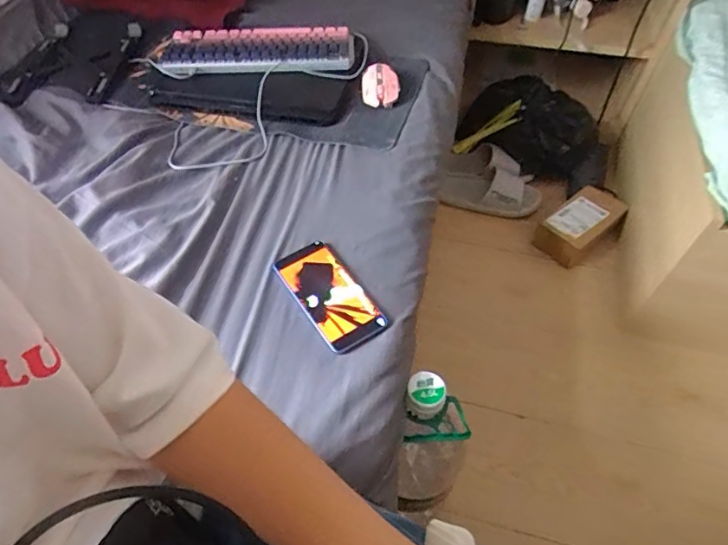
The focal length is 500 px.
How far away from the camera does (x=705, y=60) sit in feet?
3.301

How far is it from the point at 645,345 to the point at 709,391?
0.128m

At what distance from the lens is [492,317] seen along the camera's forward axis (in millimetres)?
1055

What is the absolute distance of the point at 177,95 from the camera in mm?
916

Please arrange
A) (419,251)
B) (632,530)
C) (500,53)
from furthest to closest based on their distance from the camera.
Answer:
1. (500,53)
2. (632,530)
3. (419,251)

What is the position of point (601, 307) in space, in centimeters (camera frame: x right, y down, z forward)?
(47.6, 7.4, 103.9)

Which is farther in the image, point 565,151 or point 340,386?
point 565,151

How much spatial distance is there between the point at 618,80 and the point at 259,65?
860 mm

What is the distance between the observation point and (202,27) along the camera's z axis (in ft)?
3.395

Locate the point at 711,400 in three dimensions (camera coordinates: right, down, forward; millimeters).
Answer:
(630, 235, 939)

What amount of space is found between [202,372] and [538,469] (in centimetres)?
76.0

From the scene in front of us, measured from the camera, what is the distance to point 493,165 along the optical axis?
123.9 cm

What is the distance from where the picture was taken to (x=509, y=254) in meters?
1.158

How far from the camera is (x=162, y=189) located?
76.9 cm

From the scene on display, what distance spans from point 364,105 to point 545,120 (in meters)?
0.523

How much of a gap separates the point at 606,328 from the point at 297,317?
0.675m

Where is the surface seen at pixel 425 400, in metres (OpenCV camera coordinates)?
(0.073, 0.157, 0.602)

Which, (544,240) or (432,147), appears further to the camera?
(544,240)

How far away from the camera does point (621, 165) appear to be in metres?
1.274

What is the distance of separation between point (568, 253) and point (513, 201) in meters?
0.186

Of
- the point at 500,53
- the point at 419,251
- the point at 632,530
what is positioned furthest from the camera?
the point at 500,53

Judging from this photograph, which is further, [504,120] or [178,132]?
[504,120]

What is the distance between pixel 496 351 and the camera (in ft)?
3.302
